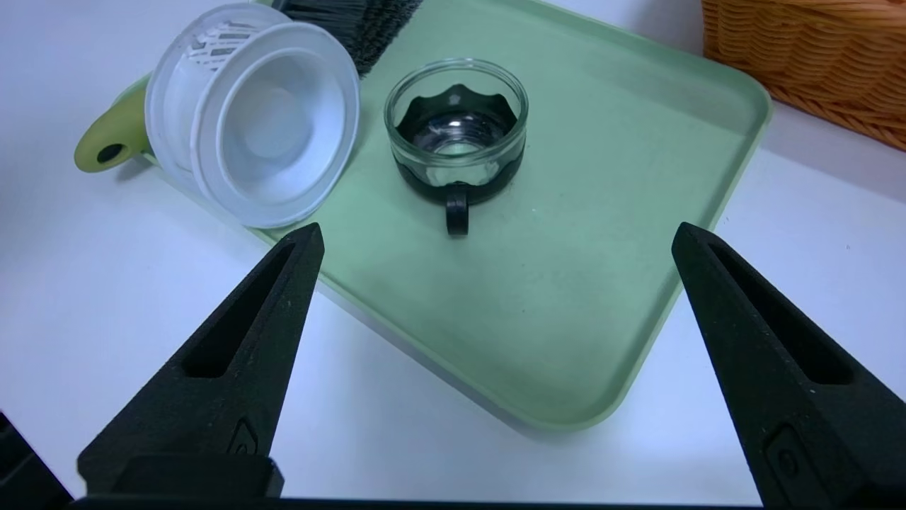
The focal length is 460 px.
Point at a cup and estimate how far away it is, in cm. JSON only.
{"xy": [457, 105], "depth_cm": 27.9}
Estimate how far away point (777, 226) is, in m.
0.256
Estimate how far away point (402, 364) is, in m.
0.231
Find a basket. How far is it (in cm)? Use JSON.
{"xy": [819, 48], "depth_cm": 25.2}
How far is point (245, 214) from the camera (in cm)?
23.3
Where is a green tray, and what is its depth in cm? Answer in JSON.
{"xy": [529, 303], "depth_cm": 24.1}
